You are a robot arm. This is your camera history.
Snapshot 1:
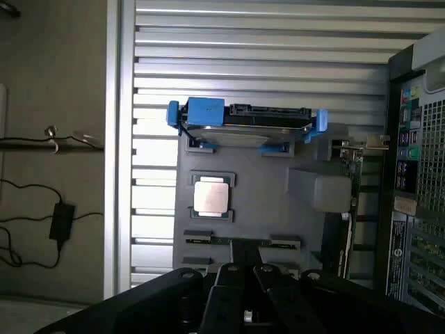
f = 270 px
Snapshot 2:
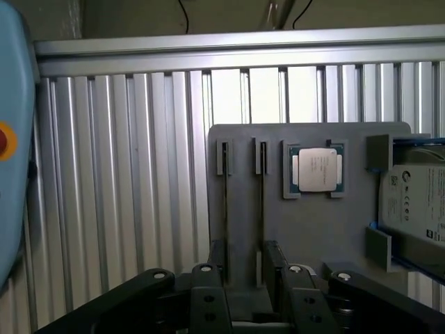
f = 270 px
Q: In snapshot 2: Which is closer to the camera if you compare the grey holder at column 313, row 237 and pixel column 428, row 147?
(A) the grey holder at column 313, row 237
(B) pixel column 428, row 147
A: B
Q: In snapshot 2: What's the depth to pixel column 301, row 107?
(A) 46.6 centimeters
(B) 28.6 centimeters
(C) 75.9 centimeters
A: B
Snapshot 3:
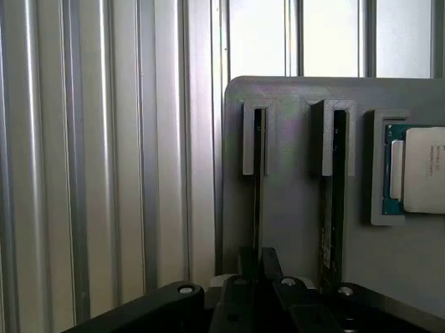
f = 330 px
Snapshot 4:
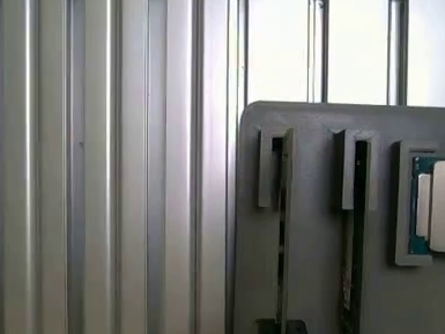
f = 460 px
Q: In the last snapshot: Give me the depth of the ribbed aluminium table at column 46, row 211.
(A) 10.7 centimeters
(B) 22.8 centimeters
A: B
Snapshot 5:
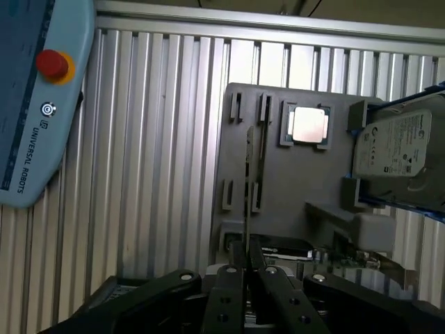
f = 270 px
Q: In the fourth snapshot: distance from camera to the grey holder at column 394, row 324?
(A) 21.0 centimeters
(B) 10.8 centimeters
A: A
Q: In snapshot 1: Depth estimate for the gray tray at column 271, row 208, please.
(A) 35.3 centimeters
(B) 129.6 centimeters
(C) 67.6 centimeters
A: A
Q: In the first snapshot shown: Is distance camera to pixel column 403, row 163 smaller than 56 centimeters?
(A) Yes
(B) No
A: A
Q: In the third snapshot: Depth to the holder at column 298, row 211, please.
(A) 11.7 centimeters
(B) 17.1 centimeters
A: B
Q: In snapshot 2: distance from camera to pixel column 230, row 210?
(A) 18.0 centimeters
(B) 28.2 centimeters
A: B
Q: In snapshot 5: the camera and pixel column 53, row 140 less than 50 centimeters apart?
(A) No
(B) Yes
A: B
